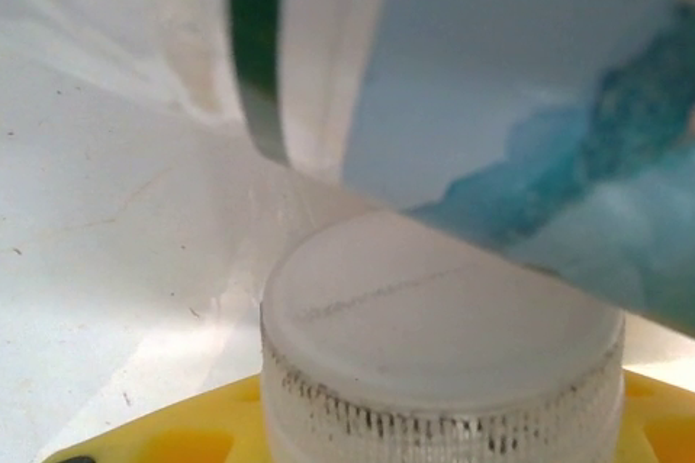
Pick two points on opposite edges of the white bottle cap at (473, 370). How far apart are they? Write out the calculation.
Actual size: about 4.0 cm
Edge pixels: (263, 370), (623, 370)
Size in the image = 623 - 263 = 360 px
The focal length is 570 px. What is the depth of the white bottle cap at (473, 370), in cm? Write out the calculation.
Distance from the camera = focal length * actual size / size in the image = 570 * 4.0 / 360 = 6.3 cm
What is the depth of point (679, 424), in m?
0.070
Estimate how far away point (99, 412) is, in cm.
11.8
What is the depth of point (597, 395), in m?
0.060
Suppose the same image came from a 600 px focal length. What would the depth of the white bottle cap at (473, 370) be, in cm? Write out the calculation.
Distance from the camera = focal length * actual size / size in the image = 600 * 4.0 / 360 = 6.7 cm
